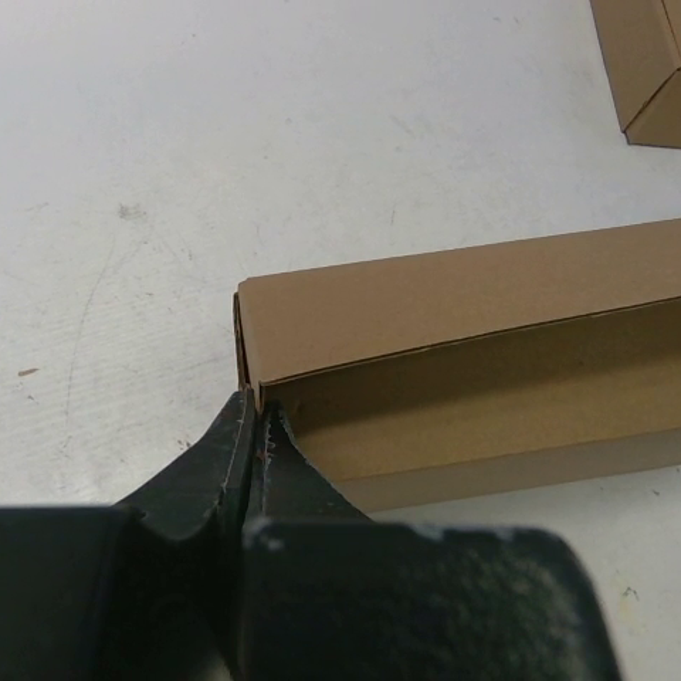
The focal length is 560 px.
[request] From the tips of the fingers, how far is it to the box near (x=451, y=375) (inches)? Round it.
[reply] Distance is 2 in.
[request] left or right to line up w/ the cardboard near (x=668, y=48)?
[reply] Going by the photo, right.
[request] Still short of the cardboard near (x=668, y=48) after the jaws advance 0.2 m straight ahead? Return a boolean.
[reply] true
